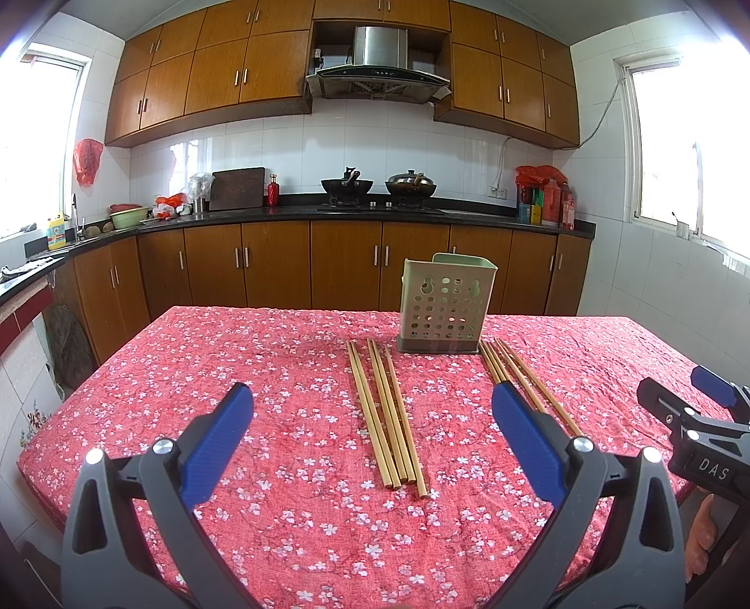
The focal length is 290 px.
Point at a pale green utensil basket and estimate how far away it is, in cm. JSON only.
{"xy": [446, 293], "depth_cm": 39.4}
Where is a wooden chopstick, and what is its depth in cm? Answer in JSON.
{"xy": [392, 368], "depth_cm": 38.1}
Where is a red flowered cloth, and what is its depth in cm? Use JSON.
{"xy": [300, 515], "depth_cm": 17.8}
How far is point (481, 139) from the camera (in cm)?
183.2
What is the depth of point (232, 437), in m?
0.087
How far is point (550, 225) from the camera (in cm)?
174.4
